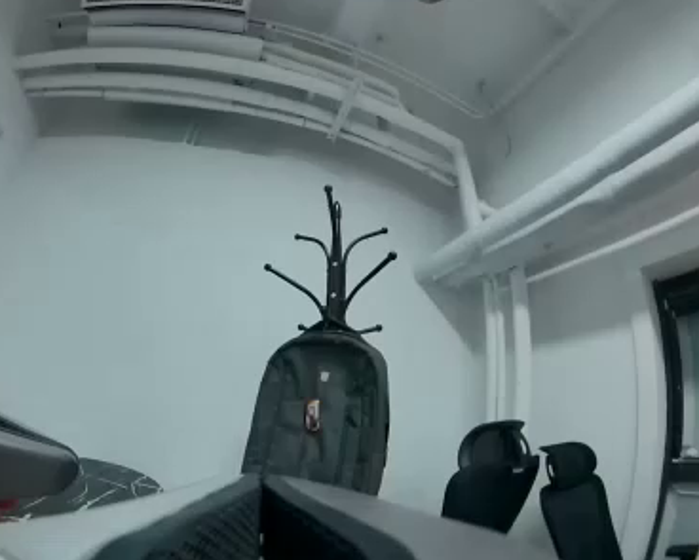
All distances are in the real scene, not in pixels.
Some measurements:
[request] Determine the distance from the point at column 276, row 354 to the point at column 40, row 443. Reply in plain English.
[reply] The distance separating the point at column 276, row 354 and the point at column 40, row 443 is roughly 23.5 inches.
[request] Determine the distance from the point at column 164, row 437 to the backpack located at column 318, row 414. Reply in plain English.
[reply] The distance separating the point at column 164, row 437 and the backpack located at column 318, row 414 is roughly 38.9 inches.
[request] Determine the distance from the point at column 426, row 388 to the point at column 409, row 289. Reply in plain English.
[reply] The distance separating the point at column 426, row 388 and the point at column 409, row 289 is roughly 25.1 inches.
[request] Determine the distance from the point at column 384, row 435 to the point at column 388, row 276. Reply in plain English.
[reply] The distance separating the point at column 384, row 435 and the point at column 388, row 276 is roughly 55.4 inches.
